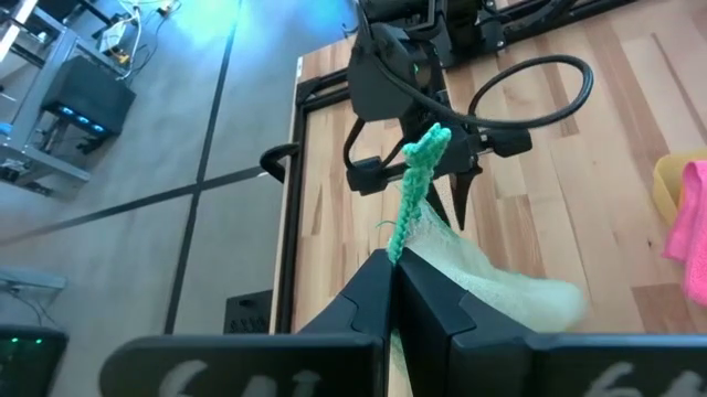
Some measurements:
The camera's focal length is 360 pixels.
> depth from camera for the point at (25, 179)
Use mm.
2992 mm.
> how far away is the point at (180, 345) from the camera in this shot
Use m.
0.03 m.
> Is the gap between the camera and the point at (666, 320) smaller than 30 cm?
Nope.
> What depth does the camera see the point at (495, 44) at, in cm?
63 cm.
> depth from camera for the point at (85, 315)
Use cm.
221 cm.
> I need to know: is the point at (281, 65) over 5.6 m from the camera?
Nope.
